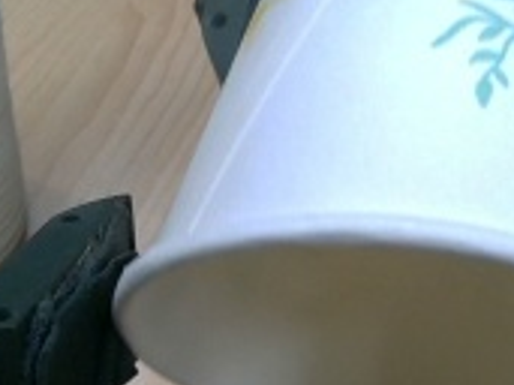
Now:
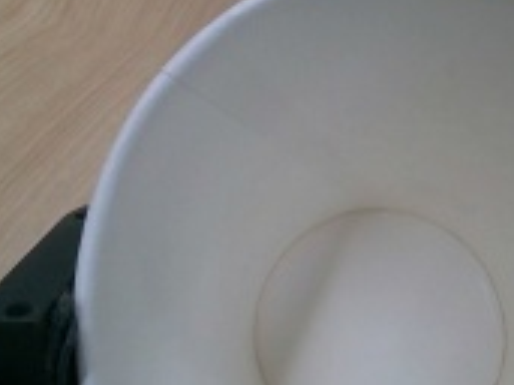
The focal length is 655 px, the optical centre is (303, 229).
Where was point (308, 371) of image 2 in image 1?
out of view
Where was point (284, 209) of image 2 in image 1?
out of view
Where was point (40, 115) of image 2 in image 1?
out of view
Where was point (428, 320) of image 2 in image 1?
out of view
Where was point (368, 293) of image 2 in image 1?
out of view
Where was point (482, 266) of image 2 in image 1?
out of view
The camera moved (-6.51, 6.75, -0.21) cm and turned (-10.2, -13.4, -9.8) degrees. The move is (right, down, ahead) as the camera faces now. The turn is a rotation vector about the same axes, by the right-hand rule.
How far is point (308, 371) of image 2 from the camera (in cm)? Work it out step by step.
Same point in image 1: out of view, so can't triangulate
Depth by eye ≈ 11.8 cm
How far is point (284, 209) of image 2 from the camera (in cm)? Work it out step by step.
Same point in image 1: out of view, so can't triangulate
Depth by eye ≈ 11.0 cm
